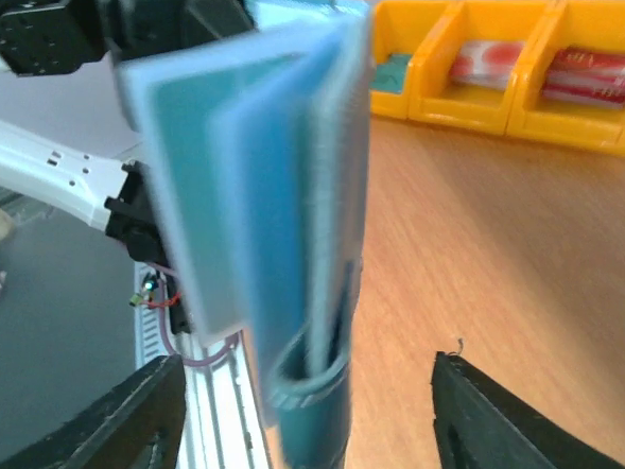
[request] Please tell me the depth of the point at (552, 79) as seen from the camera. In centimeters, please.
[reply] 49.2
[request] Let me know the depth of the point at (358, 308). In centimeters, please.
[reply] 43.7
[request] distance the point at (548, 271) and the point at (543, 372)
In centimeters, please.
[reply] 9.7
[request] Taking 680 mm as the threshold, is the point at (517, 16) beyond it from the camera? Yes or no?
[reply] No
